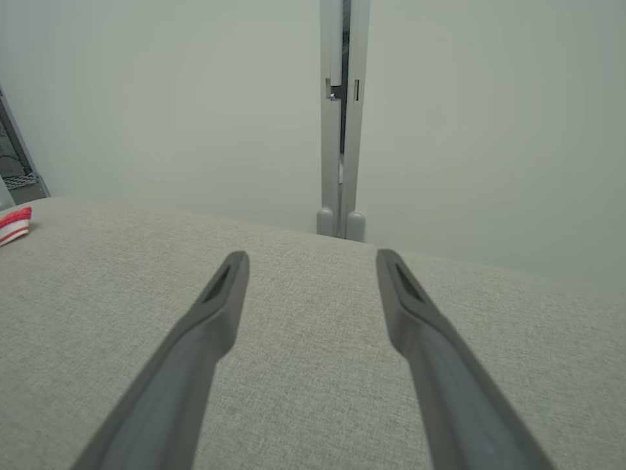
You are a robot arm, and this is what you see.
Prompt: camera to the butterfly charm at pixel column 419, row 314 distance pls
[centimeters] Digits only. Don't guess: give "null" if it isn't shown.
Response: null

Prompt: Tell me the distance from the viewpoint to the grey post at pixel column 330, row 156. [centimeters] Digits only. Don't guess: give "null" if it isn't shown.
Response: 65.8

